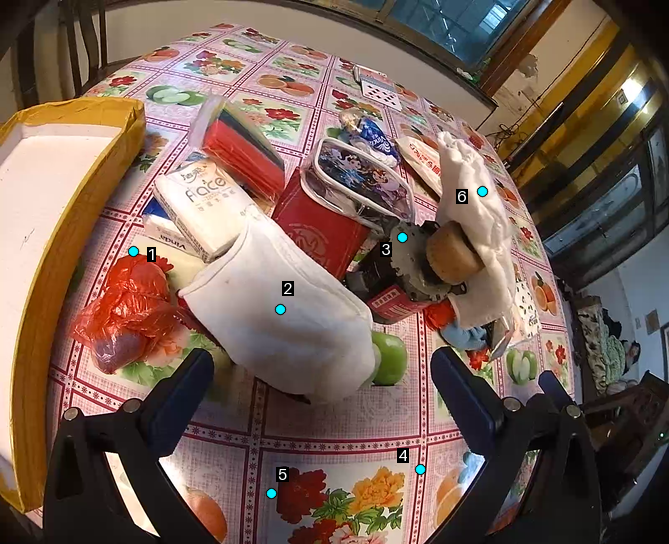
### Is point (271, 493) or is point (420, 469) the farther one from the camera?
Point (420, 469)

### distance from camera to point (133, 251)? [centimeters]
14.4 centimeters

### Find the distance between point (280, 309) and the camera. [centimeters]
12.5 centimeters

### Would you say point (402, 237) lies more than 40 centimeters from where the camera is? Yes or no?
No

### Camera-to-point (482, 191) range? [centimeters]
9.2 centimeters

